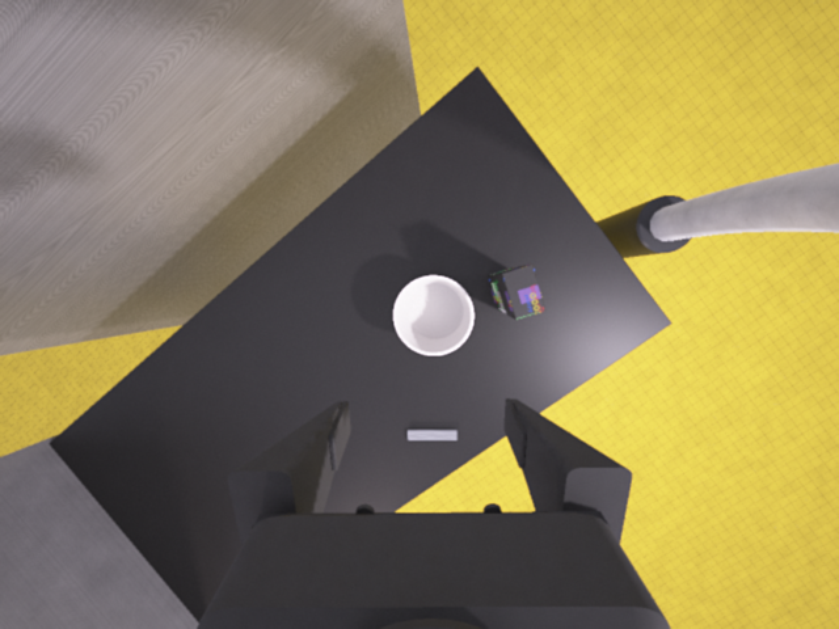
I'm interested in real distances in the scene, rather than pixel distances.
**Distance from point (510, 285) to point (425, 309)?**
Around 0.194m

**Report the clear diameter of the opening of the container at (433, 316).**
Around 0.114m

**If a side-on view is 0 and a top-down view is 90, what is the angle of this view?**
Around 82°

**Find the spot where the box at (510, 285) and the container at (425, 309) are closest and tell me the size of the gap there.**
Around 0.043m

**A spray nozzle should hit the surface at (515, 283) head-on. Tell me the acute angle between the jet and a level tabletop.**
Around 90°

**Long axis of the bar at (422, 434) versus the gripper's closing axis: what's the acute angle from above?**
Around 1°

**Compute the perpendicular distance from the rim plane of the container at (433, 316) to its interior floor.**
Around 0.077m

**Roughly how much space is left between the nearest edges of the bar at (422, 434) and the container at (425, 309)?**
Around 0.163m

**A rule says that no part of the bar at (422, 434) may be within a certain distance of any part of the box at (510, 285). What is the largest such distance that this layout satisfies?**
Around 0.231m

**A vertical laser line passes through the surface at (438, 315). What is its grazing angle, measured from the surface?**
Around 90°

